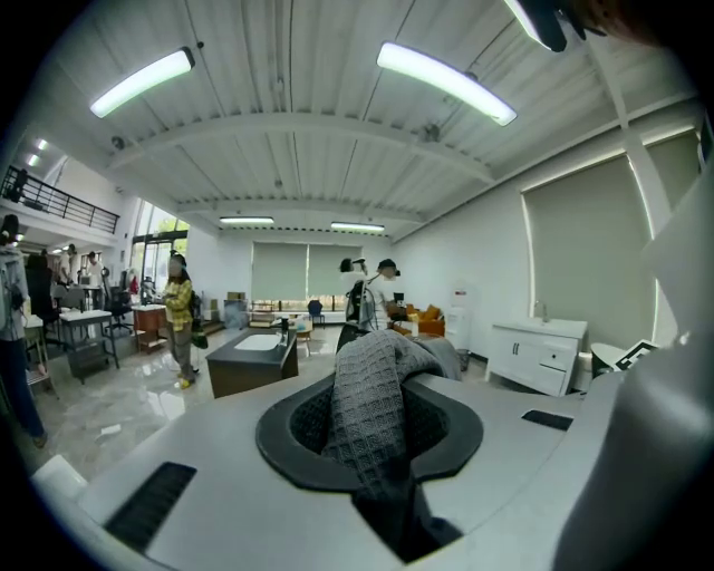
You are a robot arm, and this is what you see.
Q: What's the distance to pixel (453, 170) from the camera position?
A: 202.1cm
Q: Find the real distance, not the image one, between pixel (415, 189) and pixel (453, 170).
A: 75.4cm
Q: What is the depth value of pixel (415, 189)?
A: 265.6cm
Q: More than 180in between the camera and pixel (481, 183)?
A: Nope
